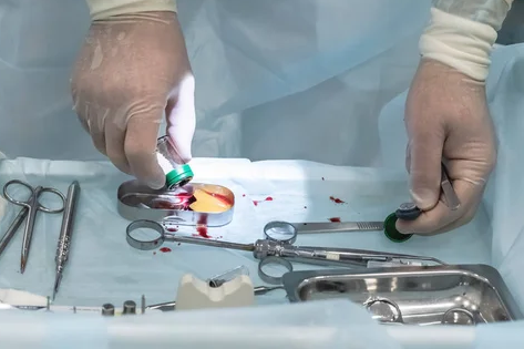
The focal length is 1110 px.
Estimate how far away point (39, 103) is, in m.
1.041
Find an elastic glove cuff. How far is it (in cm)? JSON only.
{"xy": [465, 20], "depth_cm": 81.0}
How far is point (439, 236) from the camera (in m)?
0.857
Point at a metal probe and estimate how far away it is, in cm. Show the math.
Position in the image: (65, 233)
Endpoints: (53, 299), (75, 181)
Size in the image = sqrt((75 - 53)^2 + (299 - 181)^2) = 120 px
Actual size ≈ 9.1 cm
Distance = focal length * actual size / size in the image = 1110 * 9.1 / 120 = 84.2 cm
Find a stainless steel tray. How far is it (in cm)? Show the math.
Position in the image: (413, 293)
Endpoints: (283, 281), (513, 299)
Size in the image = sqrt((513 - 283)^2 + (299 - 281)^2) = 231 px
Actual size ≈ 16.5 cm
Distance = focal length * actual size / size in the image = 1110 * 16.5 / 231 = 79.3 cm
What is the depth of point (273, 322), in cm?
63.3
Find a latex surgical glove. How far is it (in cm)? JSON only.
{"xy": [454, 99], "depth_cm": 81.5}
